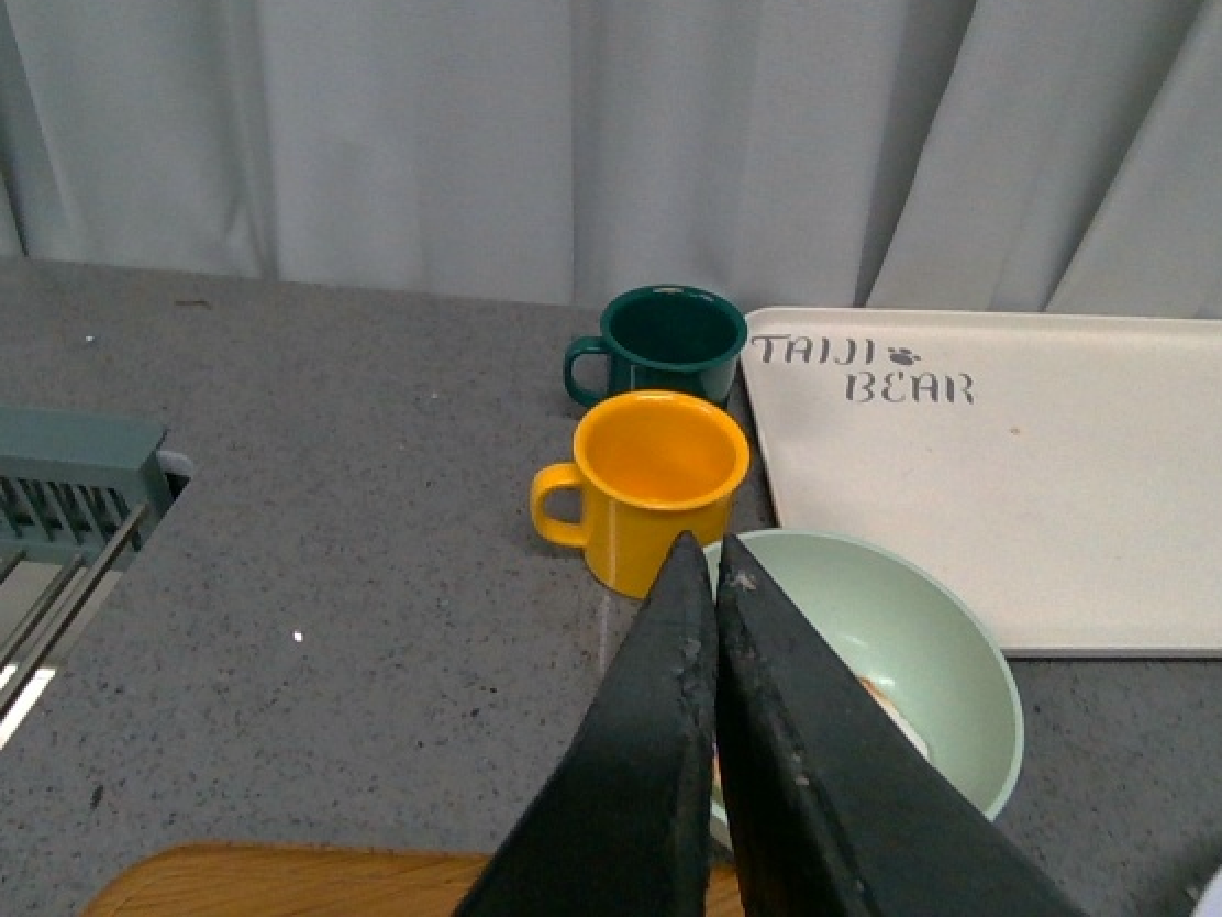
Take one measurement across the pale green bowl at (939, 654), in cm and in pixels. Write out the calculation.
True span ≈ 11.1 cm
Edge pixels: (817, 533), (1020, 768)
Span in pixels = sqrt((1020 - 817)^2 + (768 - 533)^2) = 311 px
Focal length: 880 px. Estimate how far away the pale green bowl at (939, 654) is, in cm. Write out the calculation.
Depth = focal length * true span / span in pixels = 880 * 11.1 / 311 = 31.4 cm
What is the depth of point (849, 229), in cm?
55.0
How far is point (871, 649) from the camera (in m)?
0.354
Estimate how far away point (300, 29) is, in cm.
50.6
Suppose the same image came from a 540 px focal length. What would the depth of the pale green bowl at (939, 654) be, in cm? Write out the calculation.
Depth = focal length * true span / span in pixels = 540 * 11.1 / 311 = 19.3 cm
